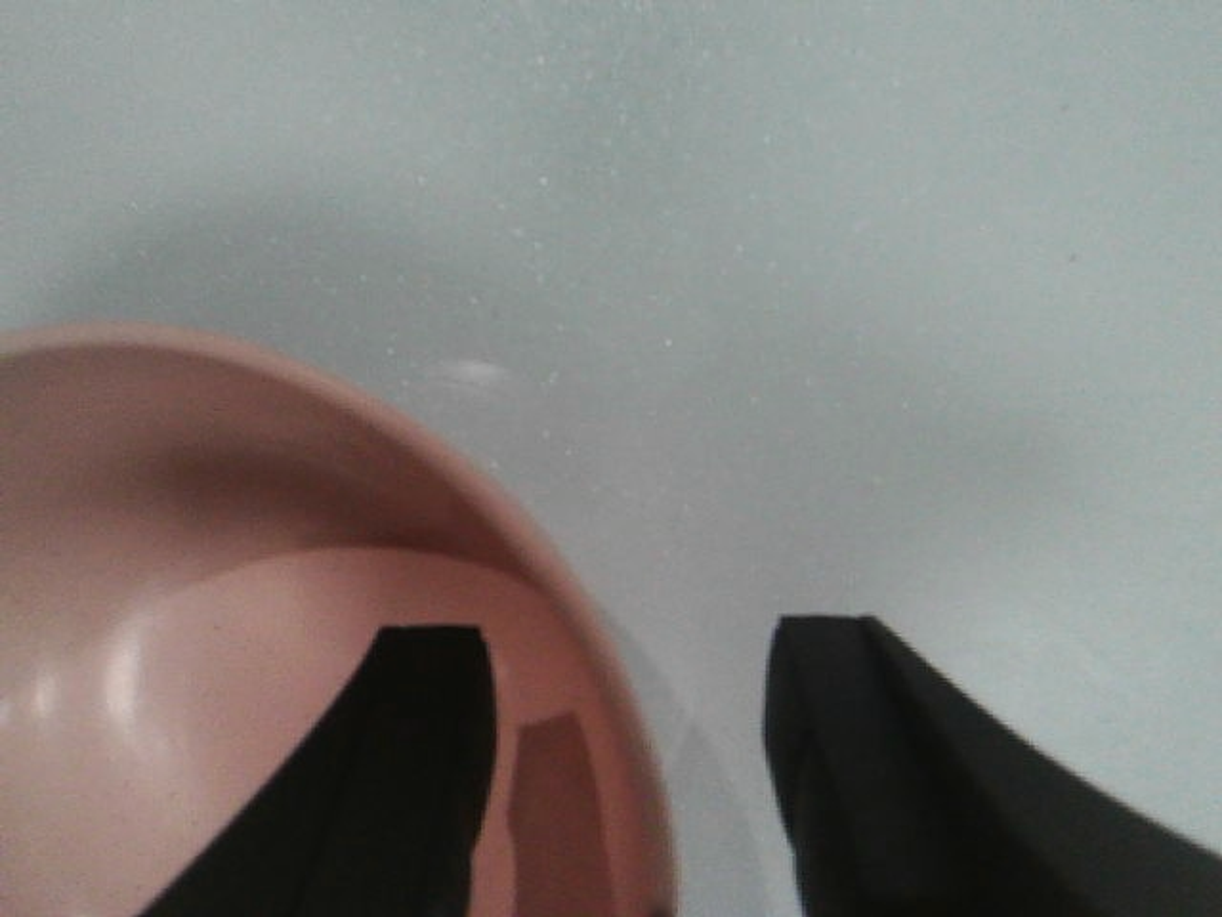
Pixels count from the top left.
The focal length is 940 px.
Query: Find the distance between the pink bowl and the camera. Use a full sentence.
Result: Looking through the camera, the pink bowl is about 16.2 cm away.
